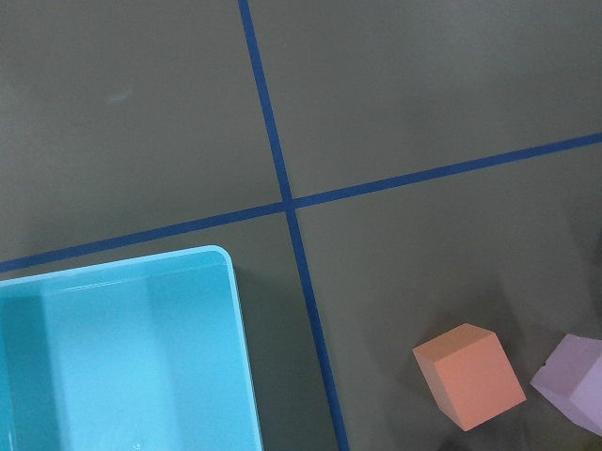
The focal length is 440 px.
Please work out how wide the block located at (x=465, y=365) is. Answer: Around 75 millimeters.
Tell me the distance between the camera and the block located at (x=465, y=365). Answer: Around 369 millimeters.
